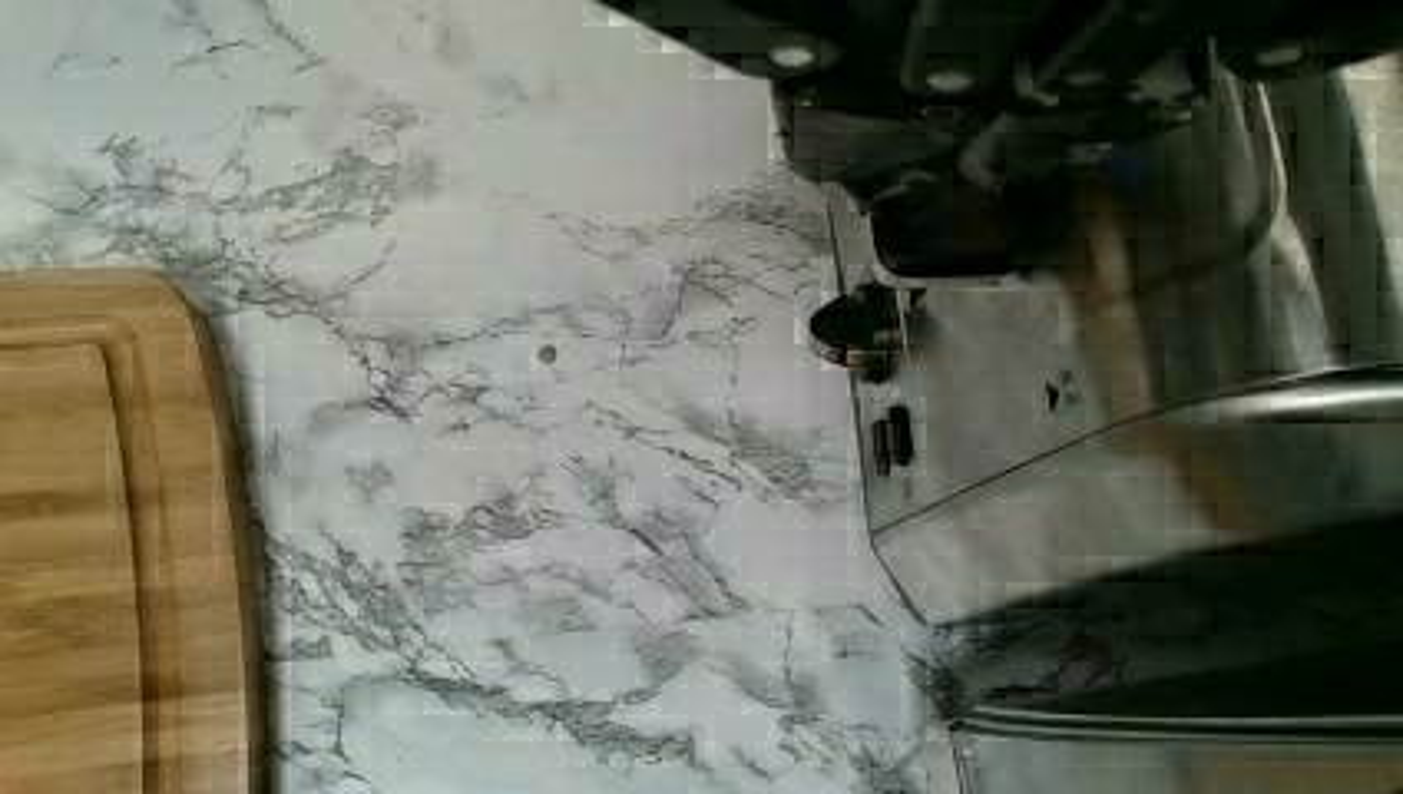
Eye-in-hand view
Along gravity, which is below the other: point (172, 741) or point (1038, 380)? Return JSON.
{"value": "point (172, 741)"}
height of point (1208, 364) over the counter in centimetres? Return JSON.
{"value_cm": 16.4}
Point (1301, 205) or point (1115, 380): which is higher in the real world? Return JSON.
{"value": "point (1301, 205)"}
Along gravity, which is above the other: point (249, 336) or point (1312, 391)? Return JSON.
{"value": "point (1312, 391)"}
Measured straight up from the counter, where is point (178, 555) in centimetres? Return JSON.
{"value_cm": 1.8}
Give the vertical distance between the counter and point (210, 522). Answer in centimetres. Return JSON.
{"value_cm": 1.8}
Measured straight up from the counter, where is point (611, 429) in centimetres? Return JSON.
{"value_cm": 0.0}
